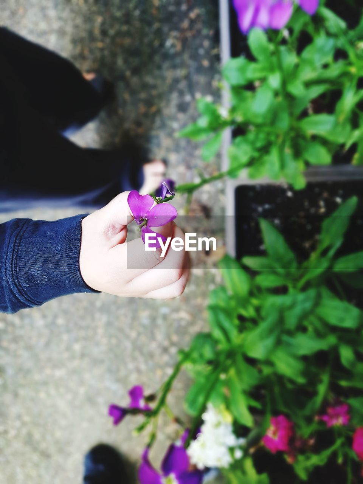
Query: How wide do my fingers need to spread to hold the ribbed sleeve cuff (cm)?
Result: 6.9
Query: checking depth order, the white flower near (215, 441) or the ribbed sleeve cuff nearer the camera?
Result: ribbed sleeve cuff
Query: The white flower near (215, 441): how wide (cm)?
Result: 5.9
